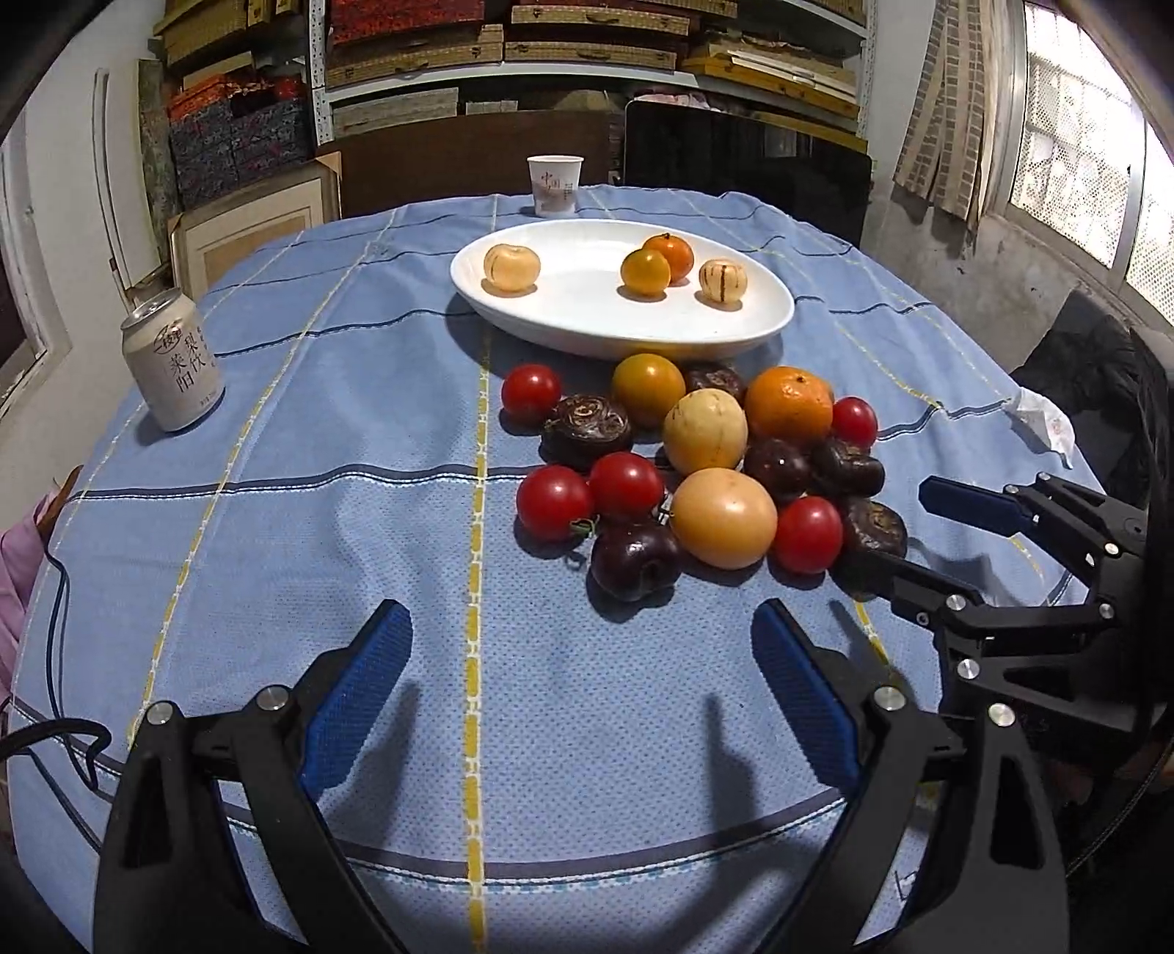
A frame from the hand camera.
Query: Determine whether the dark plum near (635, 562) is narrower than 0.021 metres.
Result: No
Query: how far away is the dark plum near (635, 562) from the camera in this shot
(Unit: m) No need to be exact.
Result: 0.15 metres
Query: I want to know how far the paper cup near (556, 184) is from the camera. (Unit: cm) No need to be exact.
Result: 48 centimetres
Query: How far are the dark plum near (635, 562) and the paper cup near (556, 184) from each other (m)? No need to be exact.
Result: 0.53 metres
